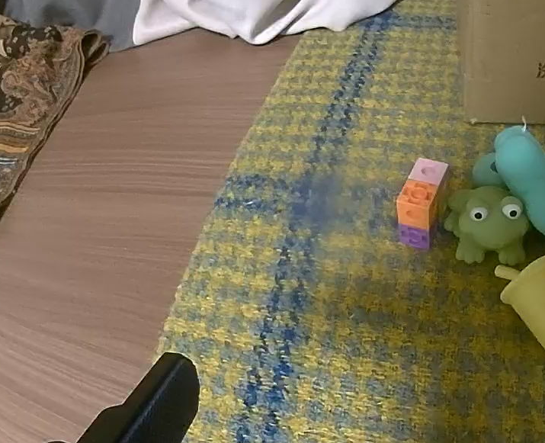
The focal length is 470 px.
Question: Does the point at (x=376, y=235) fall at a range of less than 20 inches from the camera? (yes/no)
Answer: Yes.

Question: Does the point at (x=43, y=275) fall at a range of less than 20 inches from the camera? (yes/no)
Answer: Yes.

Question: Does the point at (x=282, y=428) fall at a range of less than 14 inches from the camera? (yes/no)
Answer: Yes.

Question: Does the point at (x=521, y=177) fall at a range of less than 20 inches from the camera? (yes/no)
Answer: Yes.

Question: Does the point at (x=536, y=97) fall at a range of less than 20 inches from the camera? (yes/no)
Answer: Yes.

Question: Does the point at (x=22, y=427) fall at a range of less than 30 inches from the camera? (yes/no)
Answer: Yes.

